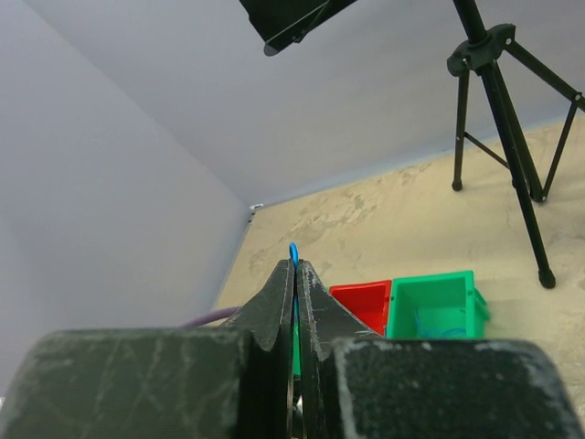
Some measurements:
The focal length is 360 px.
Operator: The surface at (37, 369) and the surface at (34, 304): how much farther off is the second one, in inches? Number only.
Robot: 27.2
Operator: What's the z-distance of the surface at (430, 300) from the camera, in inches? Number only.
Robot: 21.8
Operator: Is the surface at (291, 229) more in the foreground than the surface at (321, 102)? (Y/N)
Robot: N.
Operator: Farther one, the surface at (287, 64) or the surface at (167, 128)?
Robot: surface at (167, 128)
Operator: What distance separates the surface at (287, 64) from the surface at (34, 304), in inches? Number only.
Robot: 28.2
